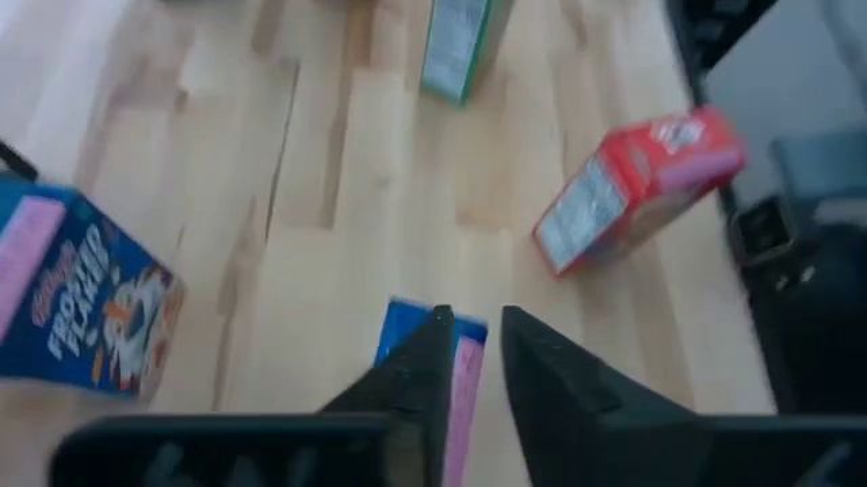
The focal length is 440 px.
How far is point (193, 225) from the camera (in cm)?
29.5
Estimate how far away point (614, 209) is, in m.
0.24
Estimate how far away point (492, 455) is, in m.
0.27
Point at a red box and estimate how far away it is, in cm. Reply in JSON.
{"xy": [660, 161], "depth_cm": 21.9}
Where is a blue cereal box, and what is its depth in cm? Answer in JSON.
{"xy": [91, 296], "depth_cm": 18.8}
